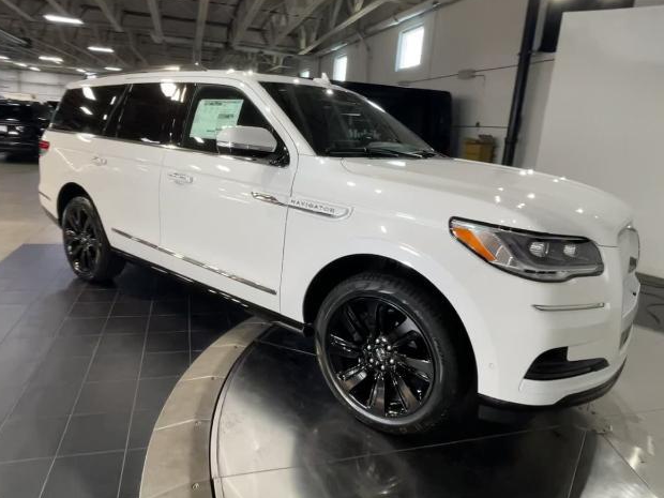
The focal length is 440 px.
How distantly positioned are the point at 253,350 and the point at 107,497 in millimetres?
1263

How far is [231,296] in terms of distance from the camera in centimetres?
271

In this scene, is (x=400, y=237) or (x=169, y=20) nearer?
(x=400, y=237)

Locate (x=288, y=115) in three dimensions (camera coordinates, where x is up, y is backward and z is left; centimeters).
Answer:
(76, -246, 25)

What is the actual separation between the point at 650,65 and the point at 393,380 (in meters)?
5.30

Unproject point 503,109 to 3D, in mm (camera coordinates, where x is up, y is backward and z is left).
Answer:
(2553, -8129, -3106)

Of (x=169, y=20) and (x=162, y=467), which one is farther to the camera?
(x=169, y=20)

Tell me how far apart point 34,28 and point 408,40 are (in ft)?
55.3

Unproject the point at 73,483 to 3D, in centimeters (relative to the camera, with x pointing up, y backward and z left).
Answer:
(-97, -186, 108)

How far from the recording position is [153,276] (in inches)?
165

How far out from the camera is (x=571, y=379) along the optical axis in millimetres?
1813

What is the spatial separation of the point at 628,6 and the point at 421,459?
6533 millimetres

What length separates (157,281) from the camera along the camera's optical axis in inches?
162

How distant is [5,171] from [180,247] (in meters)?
9.49

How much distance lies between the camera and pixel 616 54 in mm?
5439

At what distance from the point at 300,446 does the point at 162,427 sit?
69cm

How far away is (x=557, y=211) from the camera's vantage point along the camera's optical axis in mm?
1871

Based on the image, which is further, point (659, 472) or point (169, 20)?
point (169, 20)

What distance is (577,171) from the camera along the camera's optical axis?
6012 millimetres

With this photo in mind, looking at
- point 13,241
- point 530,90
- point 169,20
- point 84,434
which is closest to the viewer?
point 84,434

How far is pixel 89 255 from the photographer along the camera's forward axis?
382 cm

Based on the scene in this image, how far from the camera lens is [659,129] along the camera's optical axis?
207 inches

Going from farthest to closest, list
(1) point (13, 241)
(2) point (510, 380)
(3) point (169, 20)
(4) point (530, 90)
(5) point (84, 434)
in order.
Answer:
(3) point (169, 20) > (4) point (530, 90) > (1) point (13, 241) > (5) point (84, 434) > (2) point (510, 380)
